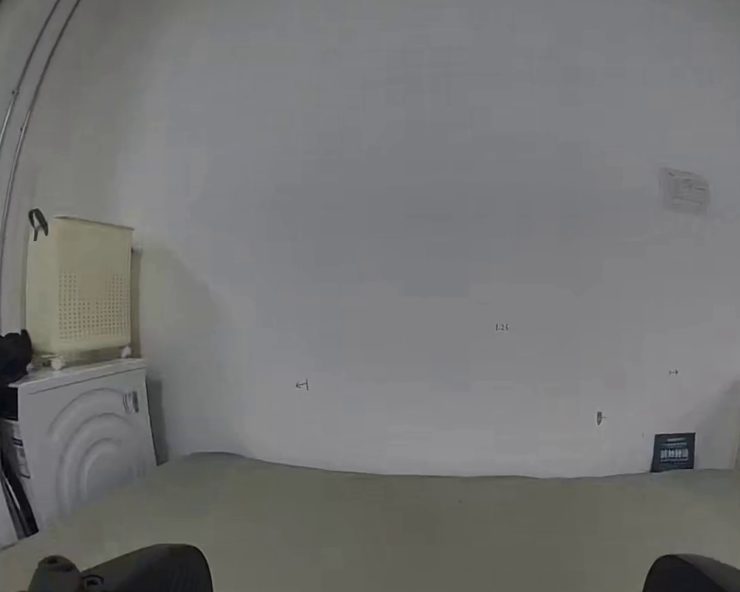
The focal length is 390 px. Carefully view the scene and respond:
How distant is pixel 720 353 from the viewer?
3.139ft

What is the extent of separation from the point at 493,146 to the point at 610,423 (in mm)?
984

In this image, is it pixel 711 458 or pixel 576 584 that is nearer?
pixel 576 584

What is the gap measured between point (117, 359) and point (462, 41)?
5.454 ft

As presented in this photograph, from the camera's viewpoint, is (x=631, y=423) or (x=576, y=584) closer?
(x=576, y=584)

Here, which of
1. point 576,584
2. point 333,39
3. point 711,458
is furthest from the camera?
point 333,39

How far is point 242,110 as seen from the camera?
138.2 cm

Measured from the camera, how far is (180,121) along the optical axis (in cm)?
145.2

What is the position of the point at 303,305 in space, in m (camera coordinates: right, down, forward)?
(-0.221, 0.029, 1.278)

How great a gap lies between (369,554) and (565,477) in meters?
0.760

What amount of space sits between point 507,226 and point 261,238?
32.11 inches

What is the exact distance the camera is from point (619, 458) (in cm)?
101.1

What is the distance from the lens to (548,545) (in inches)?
24.71

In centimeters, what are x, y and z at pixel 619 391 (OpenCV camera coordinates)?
(79.7, 28.3, 103.6)

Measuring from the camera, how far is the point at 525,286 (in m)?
1.129

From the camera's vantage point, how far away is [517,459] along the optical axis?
3.564 feet

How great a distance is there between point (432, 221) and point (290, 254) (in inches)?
18.77

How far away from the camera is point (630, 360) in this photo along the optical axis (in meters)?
1.037

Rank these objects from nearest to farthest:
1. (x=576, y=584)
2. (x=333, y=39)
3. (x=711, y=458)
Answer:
(x=576, y=584)
(x=711, y=458)
(x=333, y=39)

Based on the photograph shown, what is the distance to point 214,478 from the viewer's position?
1.032m

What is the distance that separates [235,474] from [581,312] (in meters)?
1.196

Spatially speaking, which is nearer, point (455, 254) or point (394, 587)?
point (394, 587)

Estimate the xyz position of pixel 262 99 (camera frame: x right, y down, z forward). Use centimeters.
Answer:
(-42.4, -76.3, 136.6)
